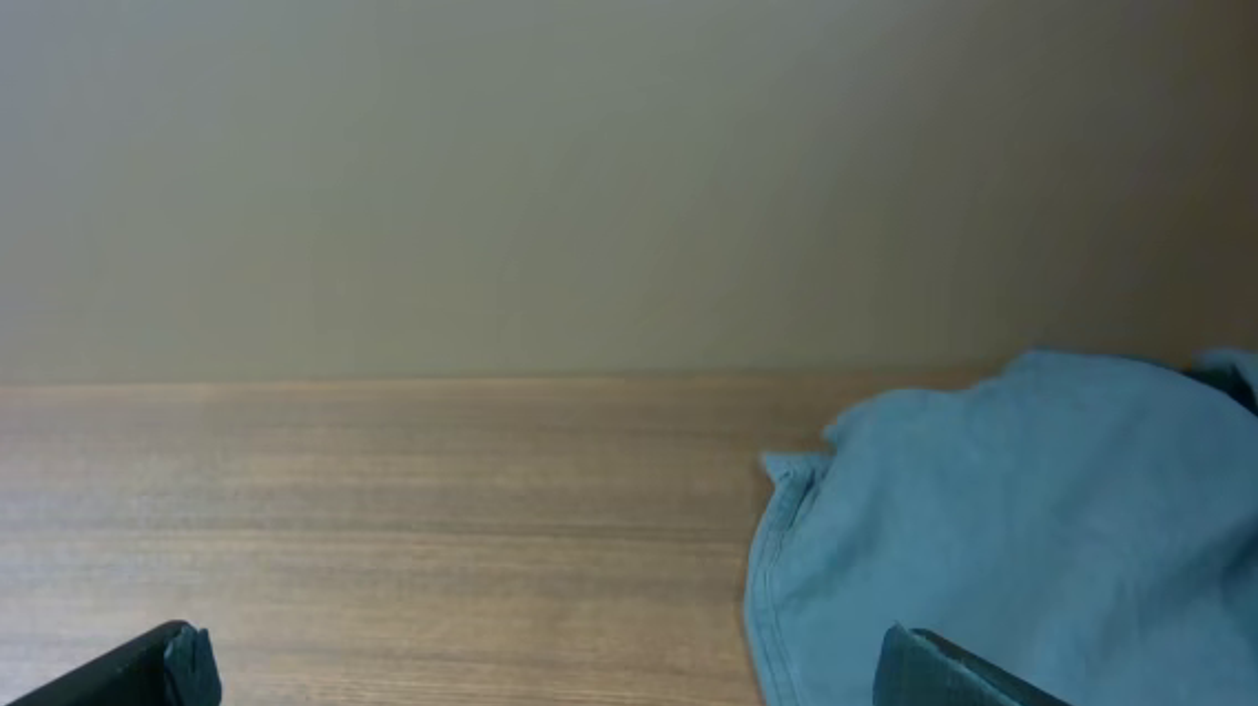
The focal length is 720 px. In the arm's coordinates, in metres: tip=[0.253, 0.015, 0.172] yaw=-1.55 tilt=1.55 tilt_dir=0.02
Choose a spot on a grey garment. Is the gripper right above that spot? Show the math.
Grey garment: pixel (1024, 516)
Spot straight below the gripper: below the picture
Gap right in the picture ≈ 0.214 m
Gap up in the picture ≈ 0.208 m
Picture right, in the arm's axes = (cos(yaw), sin(yaw)) = (cos(-1.55), sin(-1.55)) = (0.021, -1.000)
Picture up, in the arm's axes = (-sin(yaw), cos(yaw)) = (1.000, 0.021)
Move = gap right × picture right + gap up × picture up = 0.214 × (0.021, -1.000) + 0.208 × (1.000, 0.021) = (0.212, -0.210) m
Target = tip + move = (0.253, 0.015) + (0.212, -0.210) = (0.465, -0.195) m
Length of the move = √(0.212² + (-0.210)²) = 0.298 m
Lined up (within 0.02 m)? 0.298 ≥ 0.02, so no
